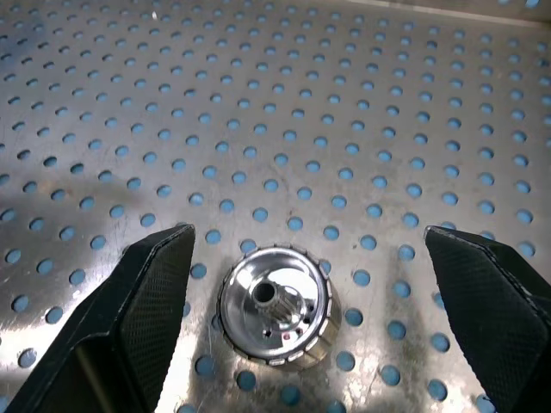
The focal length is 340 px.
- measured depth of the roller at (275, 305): 97 millimeters
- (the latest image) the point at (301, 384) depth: 114 millimeters
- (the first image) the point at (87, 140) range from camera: 171 millimeters
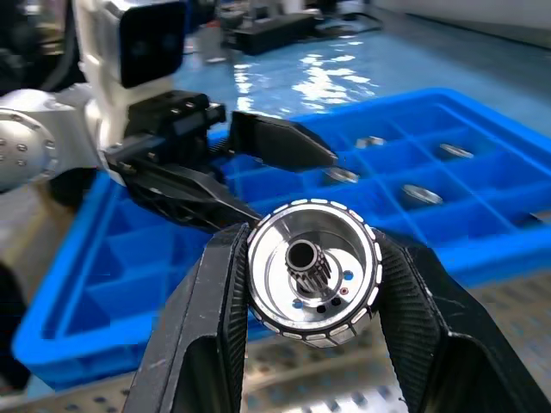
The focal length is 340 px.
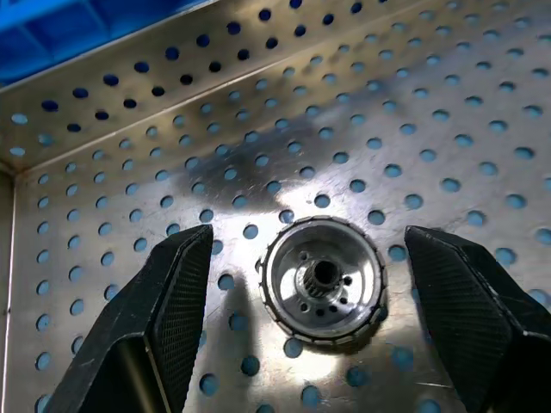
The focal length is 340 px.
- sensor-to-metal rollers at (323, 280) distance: 113 millimeters
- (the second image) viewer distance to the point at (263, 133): 193 millimeters
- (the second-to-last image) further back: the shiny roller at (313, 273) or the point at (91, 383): the point at (91, 383)
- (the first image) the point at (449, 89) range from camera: 180 millimeters
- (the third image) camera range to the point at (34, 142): 158 millimeters
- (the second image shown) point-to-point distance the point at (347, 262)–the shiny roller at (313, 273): 12 millimeters
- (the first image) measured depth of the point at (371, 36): 203 millimeters
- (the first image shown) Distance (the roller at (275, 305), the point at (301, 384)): 38 millimeters
